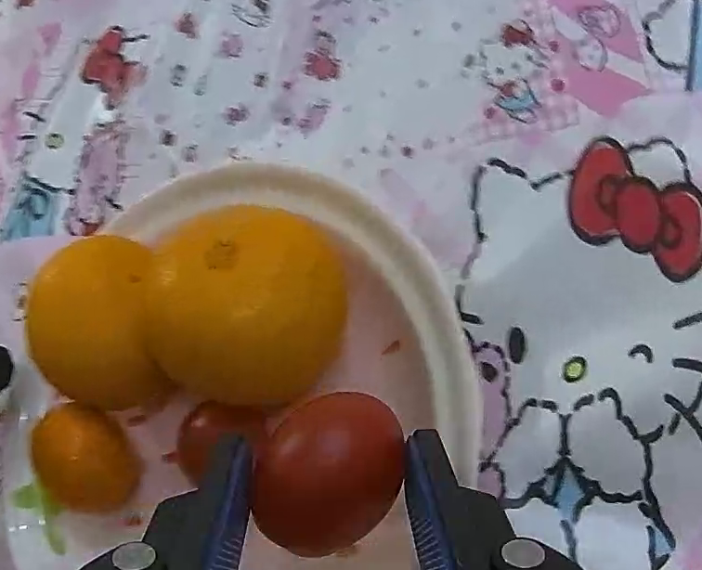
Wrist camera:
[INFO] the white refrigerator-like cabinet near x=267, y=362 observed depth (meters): not visible
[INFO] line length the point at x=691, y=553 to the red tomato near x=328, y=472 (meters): 0.10
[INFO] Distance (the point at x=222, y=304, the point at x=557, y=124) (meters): 0.11
